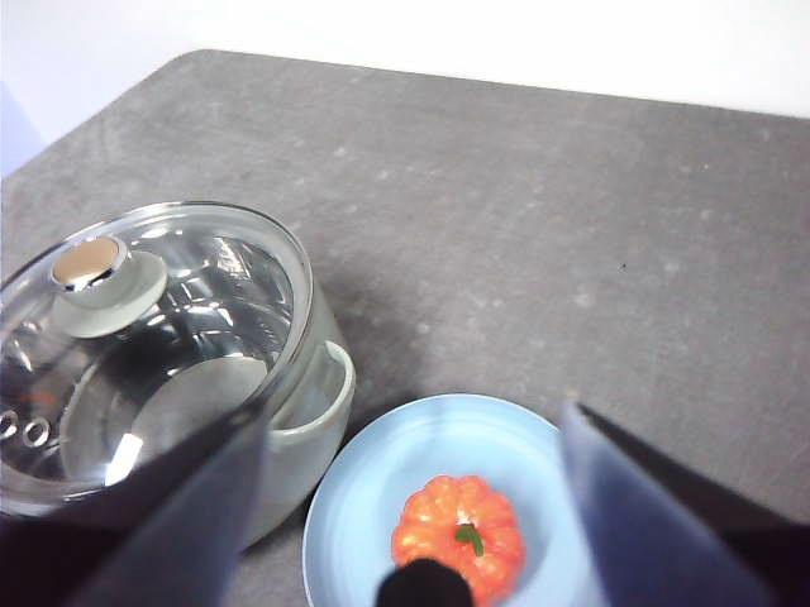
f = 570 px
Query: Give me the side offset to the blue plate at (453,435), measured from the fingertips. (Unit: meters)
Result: 0.030 m to the right.
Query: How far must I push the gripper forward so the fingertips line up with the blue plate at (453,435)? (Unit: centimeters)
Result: Roughly 24.8 cm.
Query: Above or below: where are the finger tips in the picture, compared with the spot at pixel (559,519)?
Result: Above.
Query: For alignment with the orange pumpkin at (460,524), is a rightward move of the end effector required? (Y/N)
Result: Y
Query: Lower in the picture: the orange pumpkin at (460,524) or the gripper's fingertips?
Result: The orange pumpkin at (460,524).
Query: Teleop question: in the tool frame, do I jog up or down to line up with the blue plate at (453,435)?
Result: Down.
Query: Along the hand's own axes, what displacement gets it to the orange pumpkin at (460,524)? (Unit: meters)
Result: 0.027 m to the right / 0.169 m down / 0.149 m forward.
